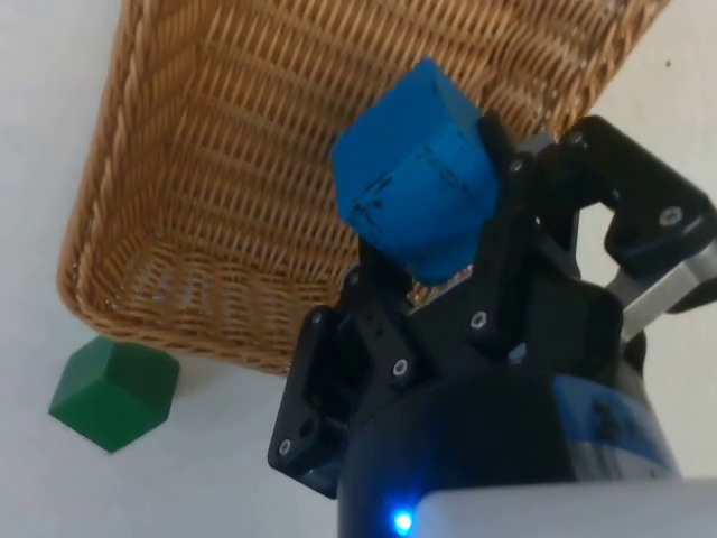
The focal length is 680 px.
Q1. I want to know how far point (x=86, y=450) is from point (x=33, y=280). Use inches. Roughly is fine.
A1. 6 inches

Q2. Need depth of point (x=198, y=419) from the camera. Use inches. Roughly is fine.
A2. 19 inches

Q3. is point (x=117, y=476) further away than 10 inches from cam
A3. yes

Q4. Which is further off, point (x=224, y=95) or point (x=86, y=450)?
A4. point (x=86, y=450)

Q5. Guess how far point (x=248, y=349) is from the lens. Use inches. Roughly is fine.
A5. 14 inches

